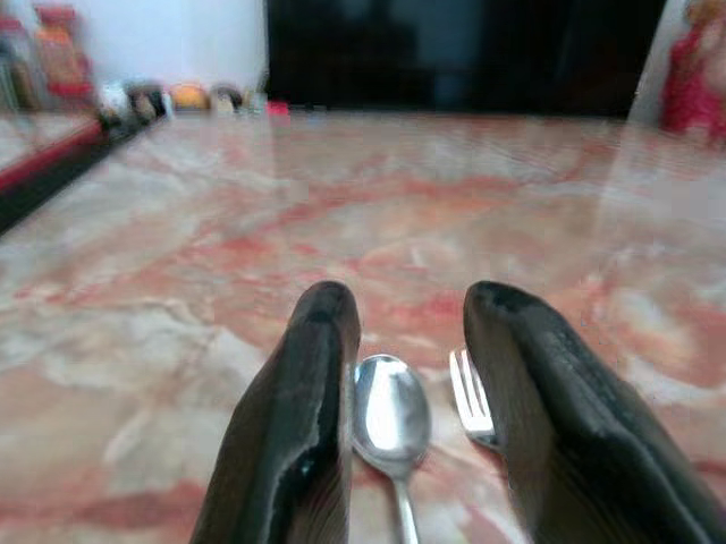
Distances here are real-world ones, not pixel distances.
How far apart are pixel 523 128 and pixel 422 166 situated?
1.192ft

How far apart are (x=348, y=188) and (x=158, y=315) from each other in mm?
265

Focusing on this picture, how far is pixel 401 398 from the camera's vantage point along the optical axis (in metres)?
0.207

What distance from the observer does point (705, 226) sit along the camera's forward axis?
0.444m

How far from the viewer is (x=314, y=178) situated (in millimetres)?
525

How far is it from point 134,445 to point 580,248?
1.180 ft

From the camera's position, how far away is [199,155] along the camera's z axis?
59.8cm

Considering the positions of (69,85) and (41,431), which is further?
(69,85)

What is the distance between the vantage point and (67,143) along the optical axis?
67.7 cm

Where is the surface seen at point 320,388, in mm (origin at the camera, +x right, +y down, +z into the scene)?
(-6, 17, 64)

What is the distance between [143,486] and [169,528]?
0.024 m

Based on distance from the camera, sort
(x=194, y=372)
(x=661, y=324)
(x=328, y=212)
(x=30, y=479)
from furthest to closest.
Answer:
(x=328, y=212), (x=661, y=324), (x=194, y=372), (x=30, y=479)

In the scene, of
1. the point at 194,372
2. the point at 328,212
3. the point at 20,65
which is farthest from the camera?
the point at 20,65

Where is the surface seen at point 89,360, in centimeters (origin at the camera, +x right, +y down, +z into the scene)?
(-15.1, 5.1, 25.5)

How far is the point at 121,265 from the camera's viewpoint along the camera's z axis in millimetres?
345

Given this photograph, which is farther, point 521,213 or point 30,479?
point 521,213

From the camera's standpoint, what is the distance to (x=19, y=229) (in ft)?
1.310

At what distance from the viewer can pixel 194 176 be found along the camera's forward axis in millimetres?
526

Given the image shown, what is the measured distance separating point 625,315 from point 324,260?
21.8cm

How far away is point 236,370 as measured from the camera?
0.250m

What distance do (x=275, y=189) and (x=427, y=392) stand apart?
1.049 ft

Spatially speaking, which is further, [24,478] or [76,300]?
[76,300]

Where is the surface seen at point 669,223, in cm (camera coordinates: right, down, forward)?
(30.4, -4.5, 44.4)
